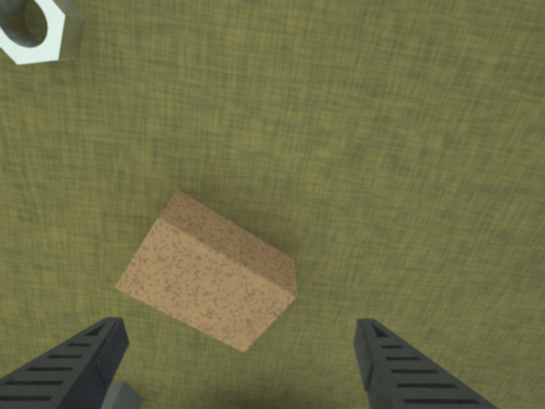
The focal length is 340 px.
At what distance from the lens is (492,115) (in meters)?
0.172

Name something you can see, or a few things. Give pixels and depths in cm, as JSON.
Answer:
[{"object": "box", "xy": [210, 273], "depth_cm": 17.4}, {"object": "nut", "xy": [58, 36], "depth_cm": 14.4}]

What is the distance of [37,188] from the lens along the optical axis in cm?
19.3

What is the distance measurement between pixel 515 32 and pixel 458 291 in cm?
15.0

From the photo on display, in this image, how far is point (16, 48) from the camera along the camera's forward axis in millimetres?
146

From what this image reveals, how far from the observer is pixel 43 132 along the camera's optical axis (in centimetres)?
17.9

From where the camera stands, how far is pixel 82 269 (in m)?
0.217

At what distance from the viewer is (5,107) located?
0.571 feet

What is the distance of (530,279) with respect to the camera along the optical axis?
21.6cm

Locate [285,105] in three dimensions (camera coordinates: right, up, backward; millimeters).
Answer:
(7, 50, -172)

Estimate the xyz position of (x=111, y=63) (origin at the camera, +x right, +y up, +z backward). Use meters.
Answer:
(-0.078, 0.068, -0.164)

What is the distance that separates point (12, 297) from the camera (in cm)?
22.8

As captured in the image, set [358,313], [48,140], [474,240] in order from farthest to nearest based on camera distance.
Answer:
[358,313], [474,240], [48,140]

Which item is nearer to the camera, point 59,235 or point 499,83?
point 499,83

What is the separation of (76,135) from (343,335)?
209 mm

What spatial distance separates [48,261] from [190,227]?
11.2 centimetres

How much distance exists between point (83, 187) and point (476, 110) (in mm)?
214

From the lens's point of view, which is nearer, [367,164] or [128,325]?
[367,164]
